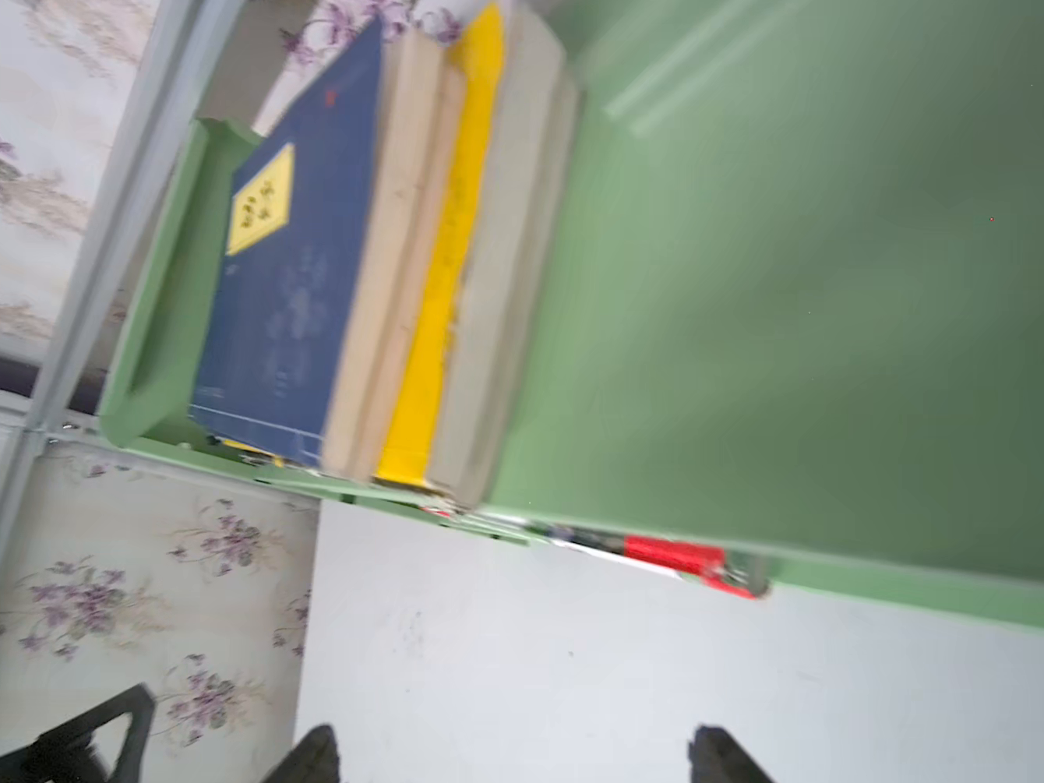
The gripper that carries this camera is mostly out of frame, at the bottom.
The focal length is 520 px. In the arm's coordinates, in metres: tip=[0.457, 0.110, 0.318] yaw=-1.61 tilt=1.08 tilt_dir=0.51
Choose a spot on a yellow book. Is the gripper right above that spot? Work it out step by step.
Yellow book: at (476, 54)
Spot straight below the gripper: (887, 712)
Gap right in the image ≈ -0.011 m
Gap up in the image ≈ 0.189 m
Image right, in the arm's axes = (cos(yaw), sin(yaw)) = (cos(-1.61), sin(-1.61)) = (-0.039, -0.999)
Image up, in the arm's axes = (-sin(yaw), cos(yaw)) = (0.999, -0.039)
Move = gap right × image right + gap up × image up = -0.011 × (-0.039, -0.999) + 0.189 × (0.999, -0.039) = (0.189, 0.004) m
Goal = tip + move = (0.457, 0.110) + (0.189, 0.004) = (0.646, 0.114) m
Distance to move = √(0.189² + 0.004²) = 0.189 m
Lined up (within 0.02 m)? 0.189 ≥ 0.02, so no
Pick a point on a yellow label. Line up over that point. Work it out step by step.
Yellow label: at (258, 209)
Spot straight below the gripper: (887, 712)
Gap right in the image ≈ -0.141 m
Gap up in the image ≈ 0.204 m
Image right, in the arm's axes = (cos(yaw), sin(yaw)) = (cos(-1.61), sin(-1.61)) = (-0.039, -0.999)
Image up, in the arm's axes = (-sin(yaw), cos(yaw)) = (0.999, -0.039)
Move = gap right × image right + gap up × image up = -0.141 × (-0.039, -0.999) + 0.204 × (0.999, -0.039) = (0.209, 0.133) m
Goal = tip + move = (0.457, 0.110) + (0.209, 0.133) = (0.666, 0.243) m
Distance to move = √(0.209² + 0.133²) = 0.248 m
Lined up before the move (within 0.02 m)? 0.248 ≥ 0.02, so no
